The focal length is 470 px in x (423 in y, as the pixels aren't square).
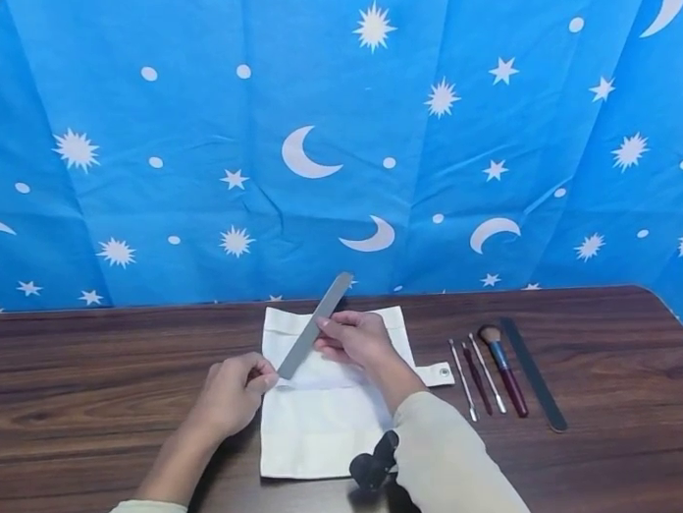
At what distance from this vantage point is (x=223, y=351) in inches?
23.81

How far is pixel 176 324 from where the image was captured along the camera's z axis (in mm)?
645

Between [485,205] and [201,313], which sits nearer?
[485,205]

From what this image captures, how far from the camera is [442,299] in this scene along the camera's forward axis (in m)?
0.69

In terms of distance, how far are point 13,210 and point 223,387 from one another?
1.106 feet

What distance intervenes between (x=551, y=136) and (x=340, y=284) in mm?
320

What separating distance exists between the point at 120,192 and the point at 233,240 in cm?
14.3

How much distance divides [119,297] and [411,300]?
1.340 feet

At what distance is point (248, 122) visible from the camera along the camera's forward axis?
49.0 centimetres

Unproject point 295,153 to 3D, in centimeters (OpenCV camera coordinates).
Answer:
(-5.0, -12.5, 50.9)

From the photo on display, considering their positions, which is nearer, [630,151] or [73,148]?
[73,148]

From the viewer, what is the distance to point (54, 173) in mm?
515

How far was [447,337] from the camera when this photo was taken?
63.4 centimetres

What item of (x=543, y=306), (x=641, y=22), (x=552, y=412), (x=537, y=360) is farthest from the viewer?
(x=543, y=306)

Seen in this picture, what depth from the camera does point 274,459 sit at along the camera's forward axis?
0.49 m

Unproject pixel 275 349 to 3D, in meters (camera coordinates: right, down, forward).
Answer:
(-0.084, 0.130, 0.603)

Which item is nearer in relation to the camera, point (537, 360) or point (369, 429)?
point (369, 429)

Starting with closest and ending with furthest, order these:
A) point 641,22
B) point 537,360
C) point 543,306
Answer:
1. point 641,22
2. point 537,360
3. point 543,306

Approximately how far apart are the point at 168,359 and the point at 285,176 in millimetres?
296

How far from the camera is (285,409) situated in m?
0.54

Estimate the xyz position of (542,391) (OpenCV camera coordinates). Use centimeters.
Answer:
(24.0, 17.9, 56.9)

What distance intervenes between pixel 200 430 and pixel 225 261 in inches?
10.01

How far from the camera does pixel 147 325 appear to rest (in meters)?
0.65
